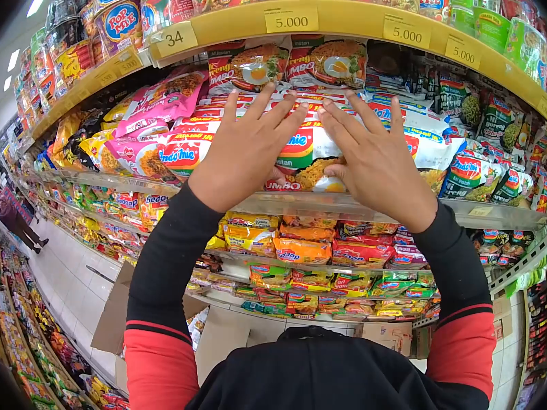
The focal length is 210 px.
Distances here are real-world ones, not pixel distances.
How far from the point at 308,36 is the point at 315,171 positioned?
0.757 feet

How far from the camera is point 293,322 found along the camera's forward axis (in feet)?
4.165

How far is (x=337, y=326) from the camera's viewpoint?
1.201 metres

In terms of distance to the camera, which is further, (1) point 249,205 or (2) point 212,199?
(1) point 249,205

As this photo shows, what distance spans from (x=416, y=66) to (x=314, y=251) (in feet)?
1.484

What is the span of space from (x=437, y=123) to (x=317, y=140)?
0.193 m

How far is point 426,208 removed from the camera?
16.8 cm

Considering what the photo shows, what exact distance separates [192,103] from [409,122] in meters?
0.327

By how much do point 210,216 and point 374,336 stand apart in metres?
1.209

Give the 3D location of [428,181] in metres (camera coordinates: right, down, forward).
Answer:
(0.201, -0.030, 0.217)

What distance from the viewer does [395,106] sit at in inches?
7.77

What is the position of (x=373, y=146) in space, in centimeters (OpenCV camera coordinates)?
(9.9, -5.9, 18.8)

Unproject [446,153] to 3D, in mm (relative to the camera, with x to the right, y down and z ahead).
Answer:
(216, -64, 191)

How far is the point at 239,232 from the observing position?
1.525 feet

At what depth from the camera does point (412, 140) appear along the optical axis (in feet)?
0.673

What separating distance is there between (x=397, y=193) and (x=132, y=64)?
367 millimetres

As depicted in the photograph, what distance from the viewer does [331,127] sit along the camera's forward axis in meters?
0.215

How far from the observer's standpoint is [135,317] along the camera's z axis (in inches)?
7.94

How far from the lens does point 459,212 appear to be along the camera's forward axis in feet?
0.831
